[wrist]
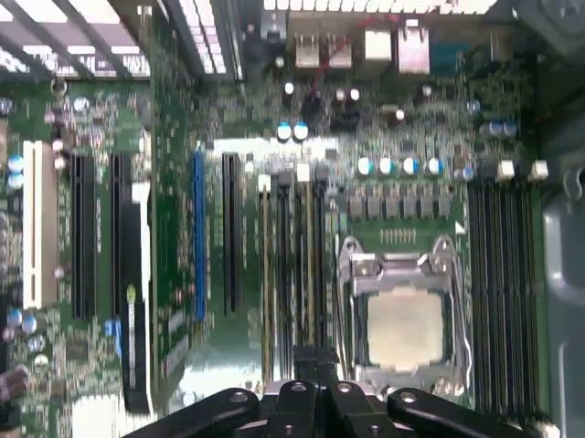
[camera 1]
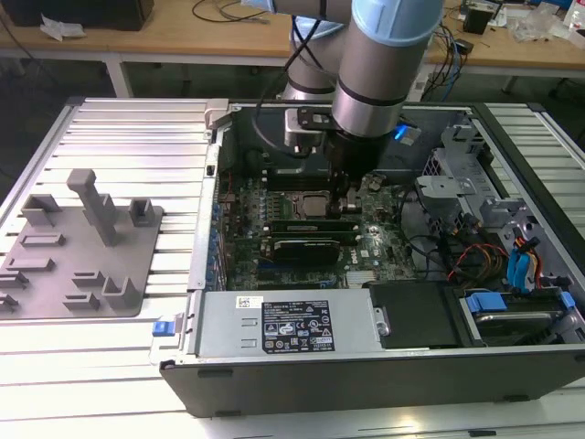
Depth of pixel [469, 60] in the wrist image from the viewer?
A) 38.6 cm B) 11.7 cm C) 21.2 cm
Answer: C
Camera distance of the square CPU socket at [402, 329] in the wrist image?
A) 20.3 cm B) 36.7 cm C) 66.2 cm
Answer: A
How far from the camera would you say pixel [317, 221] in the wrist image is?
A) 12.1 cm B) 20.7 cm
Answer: B
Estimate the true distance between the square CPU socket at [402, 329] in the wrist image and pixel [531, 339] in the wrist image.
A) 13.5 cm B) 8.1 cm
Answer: B
